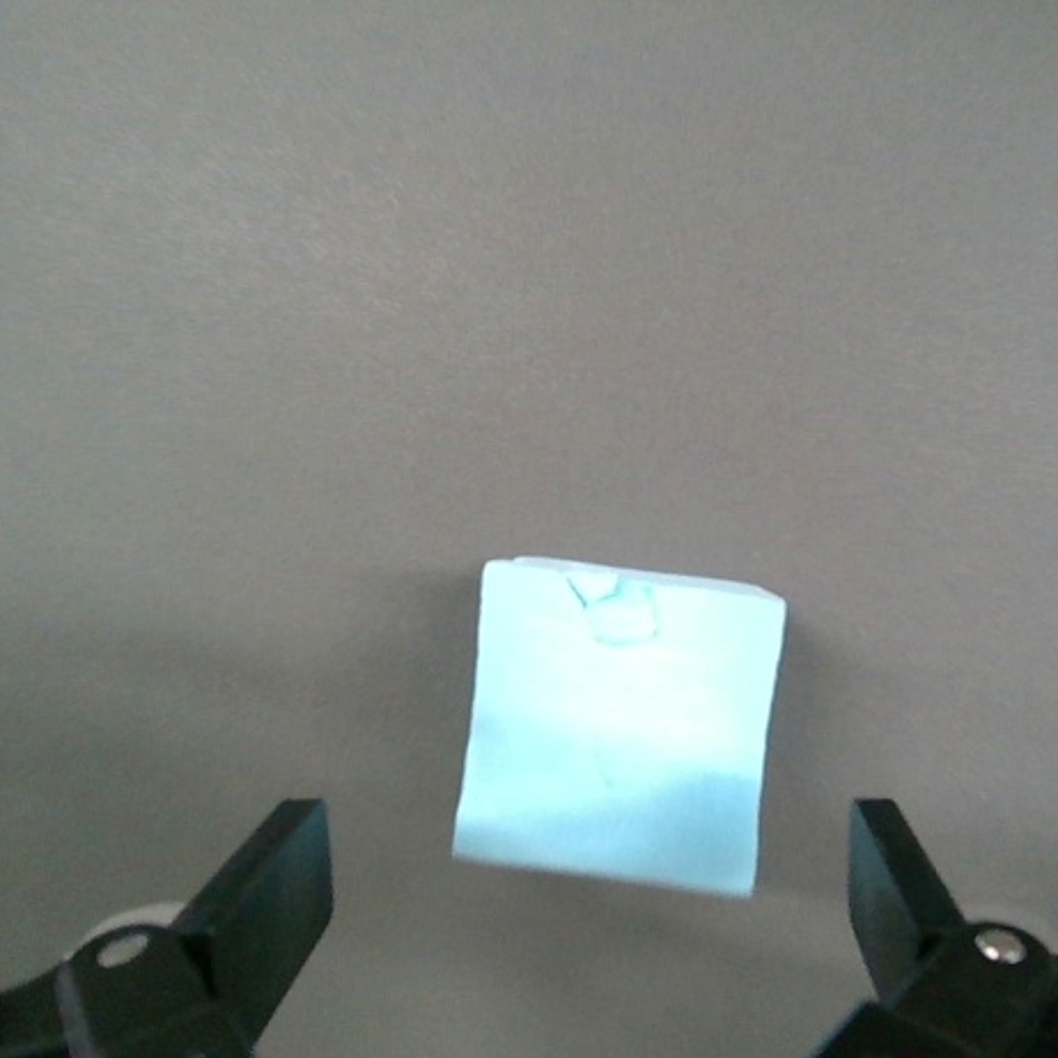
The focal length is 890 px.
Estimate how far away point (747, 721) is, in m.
0.18
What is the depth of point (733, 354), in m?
0.23
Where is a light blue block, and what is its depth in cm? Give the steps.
Position in the image: (616, 753)
Endpoints: (474, 707), (764, 741)
Size in the image = √((764 − 474)² + (741 − 707)²) = 292 px
Physical size ≈ 6.1 cm
Distance = focal length × physical size / size in the image = 890 × 6.1 / 292 = 18.6 cm
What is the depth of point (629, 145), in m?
0.23
